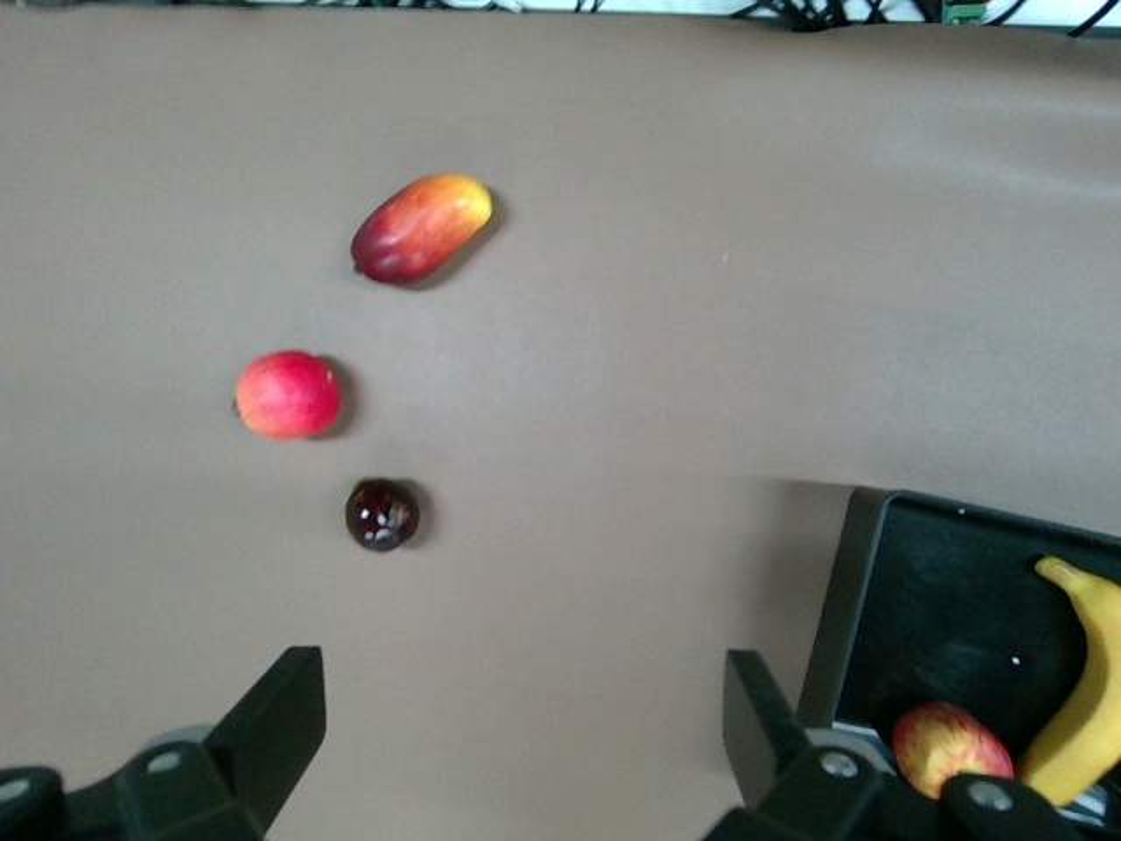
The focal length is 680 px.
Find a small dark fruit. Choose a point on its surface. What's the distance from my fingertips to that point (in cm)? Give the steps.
Where the fingertips would meet: at (523, 684), depth ≈ 16.4 cm
Small dark fruit: at (382, 512), depth ≈ 54.5 cm
Ahead = object depth - fingertip depth = 54.5 - 16.4 = 38.1 cm
Right of the fingertips ≈ -13.7 cm
Down from the fingertips ≈ 0.6 cm
Total distance = √(ahead² + right² + down²) = √(38.1² + (-13.7)² + 0.6²) = 40.5 cm
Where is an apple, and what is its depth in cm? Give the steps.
Position in the image: (939, 743)
Edge pixels: (895, 759), (992, 733)
Size in the image = √((992 - 895)² + (759 - 733)²) = 100 px
Real size ≈ 6.9 cm
Depth = focal length · real size / size in the image = 680 · 6.9 / 100 = 46.9 cm
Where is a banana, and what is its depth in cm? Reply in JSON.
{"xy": [1076, 749], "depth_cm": 48.6}
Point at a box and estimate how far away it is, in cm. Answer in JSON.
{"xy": [939, 612], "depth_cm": 53.6}
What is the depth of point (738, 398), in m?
0.551
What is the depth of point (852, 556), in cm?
49.1
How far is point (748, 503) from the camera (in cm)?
55.3
